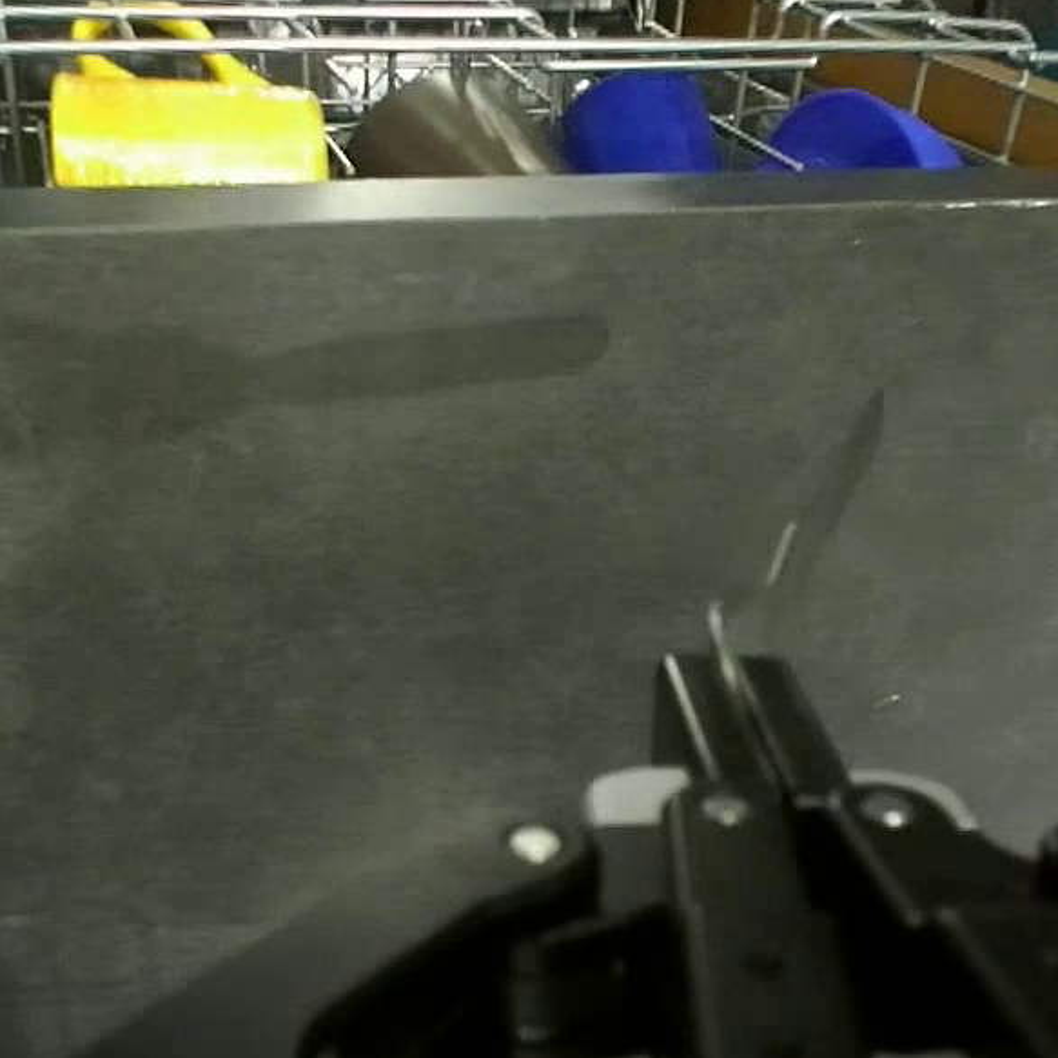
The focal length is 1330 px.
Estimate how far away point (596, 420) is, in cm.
39.9
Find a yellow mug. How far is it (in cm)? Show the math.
Position in the image: (140, 129)
Edge pixels: (51, 121), (321, 117)
Span in pixels = sqrt((321 - 51)^2 + (121 - 117)^2) = 270 px
Real span ≈ 9.6 cm
Distance = focal length * real span / span in pixels = 1330 * 9.6 / 270 = 47.3 cm
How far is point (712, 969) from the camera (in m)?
0.095
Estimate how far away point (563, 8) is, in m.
0.943
